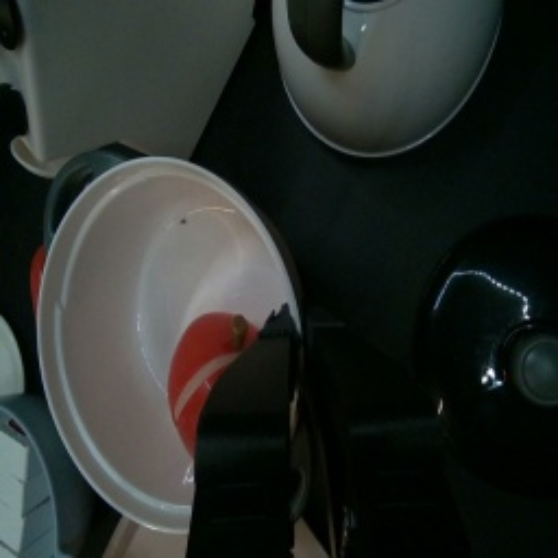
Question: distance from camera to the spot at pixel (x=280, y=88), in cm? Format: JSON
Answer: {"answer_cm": 24.1}

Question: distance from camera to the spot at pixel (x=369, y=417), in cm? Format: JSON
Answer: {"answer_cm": 7.2}

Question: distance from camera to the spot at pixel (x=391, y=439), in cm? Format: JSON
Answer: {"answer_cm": 7.1}

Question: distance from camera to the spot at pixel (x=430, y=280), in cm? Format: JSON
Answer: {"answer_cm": 20.8}

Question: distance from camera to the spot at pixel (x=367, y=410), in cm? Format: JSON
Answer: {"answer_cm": 7.3}

